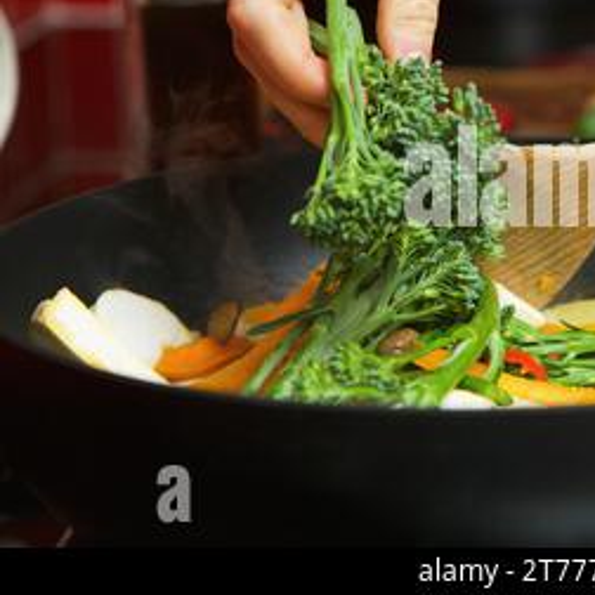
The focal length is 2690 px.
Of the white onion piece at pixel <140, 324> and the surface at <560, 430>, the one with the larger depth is the white onion piece at pixel <140, 324>.
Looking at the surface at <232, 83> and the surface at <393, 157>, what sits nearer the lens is the surface at <393, 157>.
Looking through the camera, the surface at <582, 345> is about 80.5 cm away.
